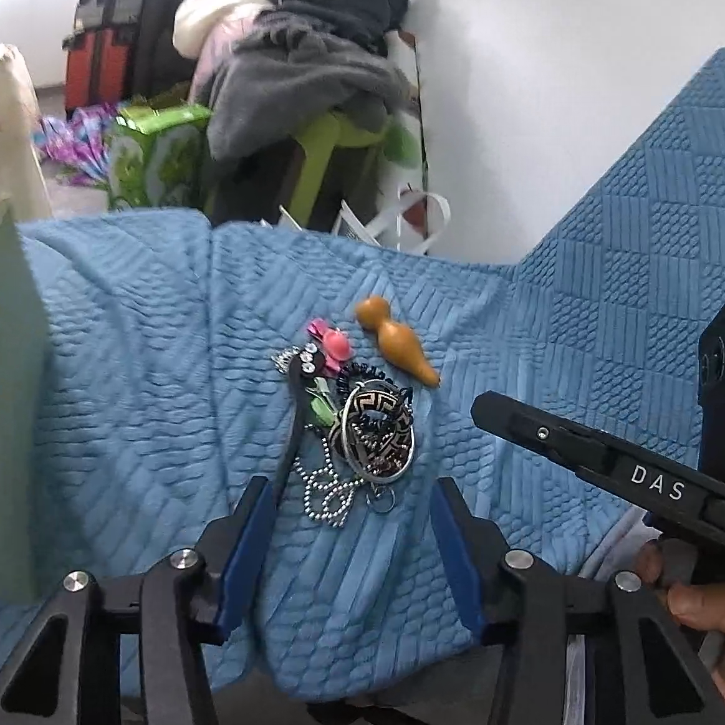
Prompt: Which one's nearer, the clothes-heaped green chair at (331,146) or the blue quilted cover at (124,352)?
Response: blue quilted cover

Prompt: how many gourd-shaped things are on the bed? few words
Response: Just one

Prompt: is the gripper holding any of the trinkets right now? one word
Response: No

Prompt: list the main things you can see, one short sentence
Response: A small pile of trinkets with a bead chain, rings and a pink charm, an orange gourd-shaped piece, a blue quilted cover, a gripper, and a grey cloth and green bag in the background.

